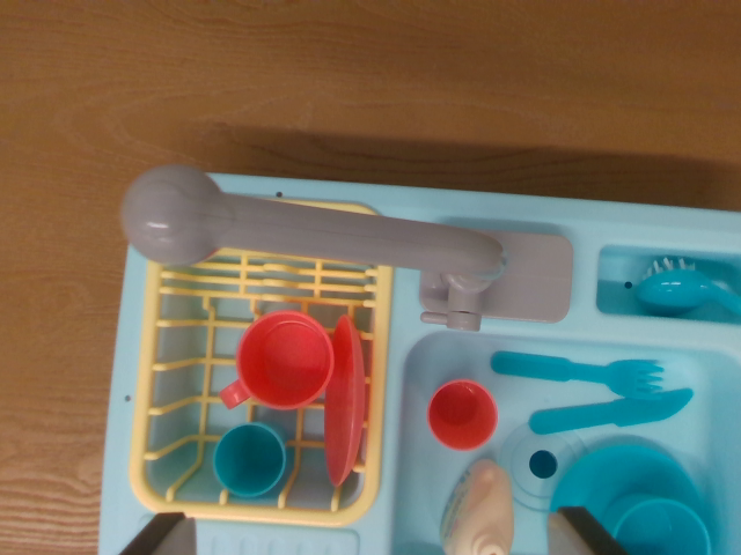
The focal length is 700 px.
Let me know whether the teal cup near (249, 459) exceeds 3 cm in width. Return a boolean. True
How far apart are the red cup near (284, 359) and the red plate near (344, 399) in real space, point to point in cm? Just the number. 6.9
